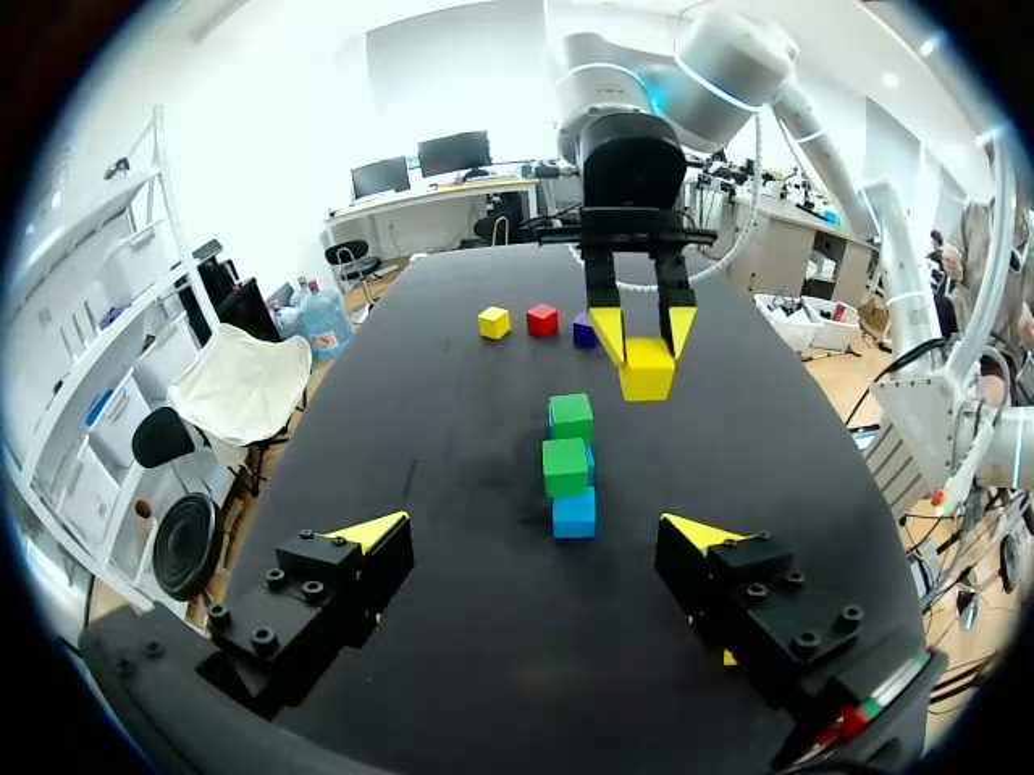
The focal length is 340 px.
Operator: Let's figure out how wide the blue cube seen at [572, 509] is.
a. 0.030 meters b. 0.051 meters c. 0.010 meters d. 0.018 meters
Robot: a. 0.030 meters
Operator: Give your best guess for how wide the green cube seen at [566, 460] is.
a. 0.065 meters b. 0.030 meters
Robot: b. 0.030 meters
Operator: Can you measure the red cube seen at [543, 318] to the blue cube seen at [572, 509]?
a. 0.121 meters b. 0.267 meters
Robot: b. 0.267 meters
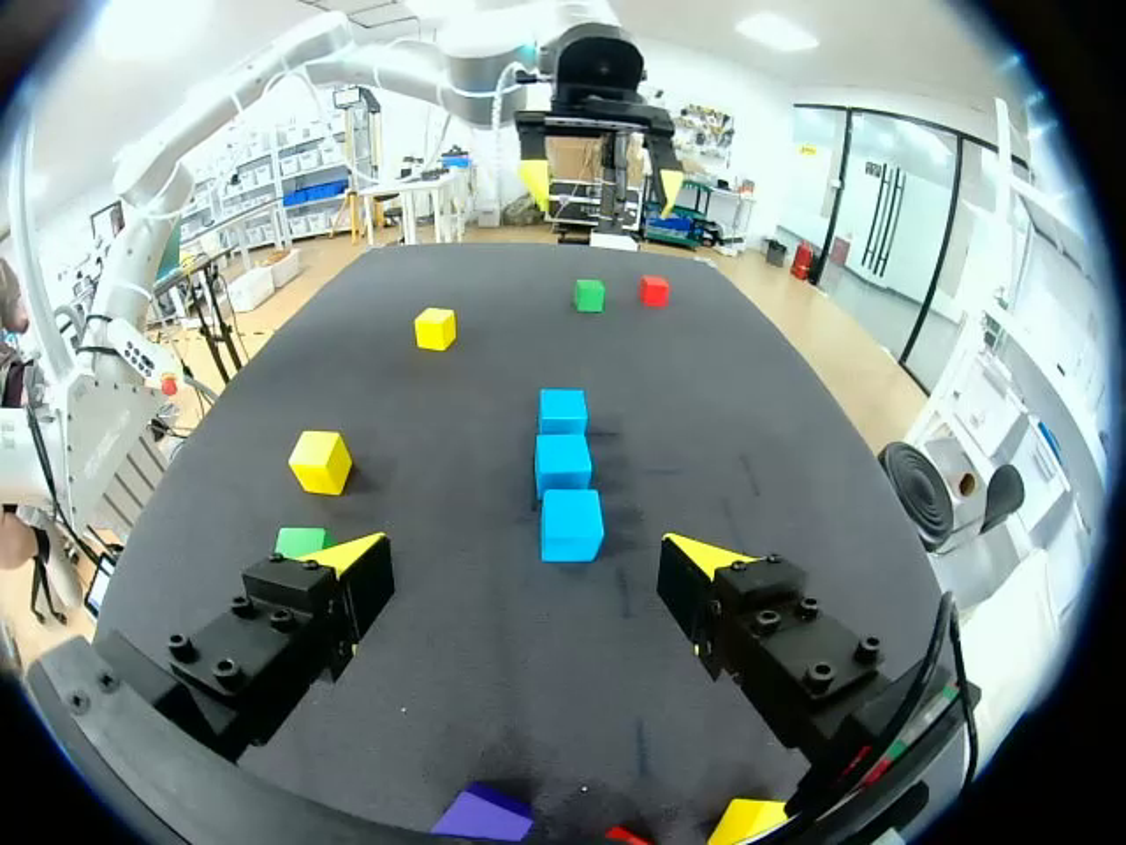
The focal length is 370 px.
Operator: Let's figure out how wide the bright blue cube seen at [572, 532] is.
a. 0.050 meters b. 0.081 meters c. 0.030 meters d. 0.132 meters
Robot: c. 0.030 meters
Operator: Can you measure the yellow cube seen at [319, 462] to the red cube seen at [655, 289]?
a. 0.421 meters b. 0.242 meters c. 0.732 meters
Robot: a. 0.421 meters
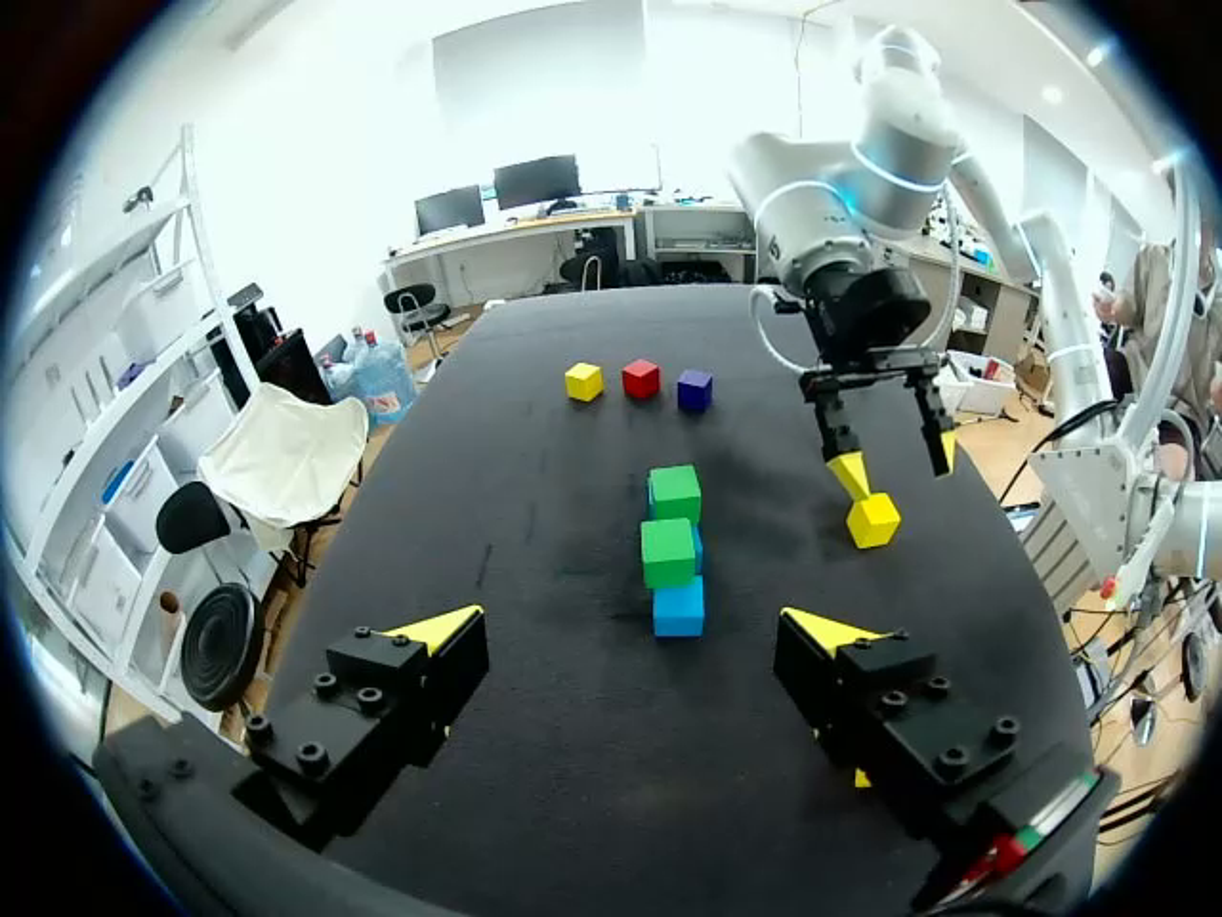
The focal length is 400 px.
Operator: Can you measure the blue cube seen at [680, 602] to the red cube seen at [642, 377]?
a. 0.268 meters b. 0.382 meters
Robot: a. 0.268 meters
